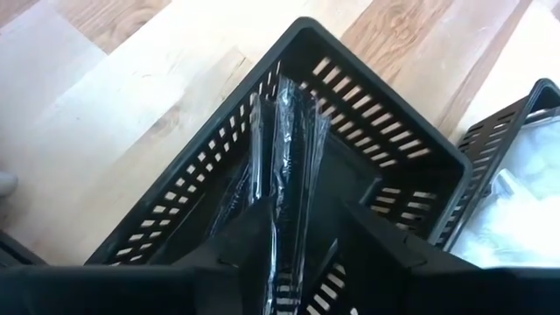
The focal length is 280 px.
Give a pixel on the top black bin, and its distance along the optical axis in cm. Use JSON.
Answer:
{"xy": [394, 131], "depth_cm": 15.1}

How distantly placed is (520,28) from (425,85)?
110mm

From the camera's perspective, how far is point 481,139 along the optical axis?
177 millimetres

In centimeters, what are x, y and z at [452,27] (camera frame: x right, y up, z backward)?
(13.1, 10.2, -21.6)

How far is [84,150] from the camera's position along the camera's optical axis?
0.15 meters

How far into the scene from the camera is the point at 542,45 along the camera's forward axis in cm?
23.7

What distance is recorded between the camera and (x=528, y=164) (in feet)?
0.46

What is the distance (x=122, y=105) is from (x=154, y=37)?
4.4 centimetres

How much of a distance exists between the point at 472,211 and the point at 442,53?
13.0cm

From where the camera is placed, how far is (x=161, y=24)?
0.540 feet

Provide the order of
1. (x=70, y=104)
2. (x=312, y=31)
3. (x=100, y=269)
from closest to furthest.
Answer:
(x=100, y=269), (x=312, y=31), (x=70, y=104)

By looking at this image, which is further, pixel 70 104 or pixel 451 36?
pixel 451 36

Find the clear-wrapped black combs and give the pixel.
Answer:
(293, 131)

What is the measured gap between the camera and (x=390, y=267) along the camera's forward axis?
0.06 m

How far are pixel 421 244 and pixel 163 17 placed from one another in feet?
0.58

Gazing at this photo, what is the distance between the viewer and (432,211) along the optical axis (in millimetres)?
143

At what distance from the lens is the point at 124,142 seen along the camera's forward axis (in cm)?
15.5

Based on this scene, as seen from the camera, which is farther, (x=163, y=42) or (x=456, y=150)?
(x=163, y=42)

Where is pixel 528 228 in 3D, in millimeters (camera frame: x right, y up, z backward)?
(119, -33, -135)
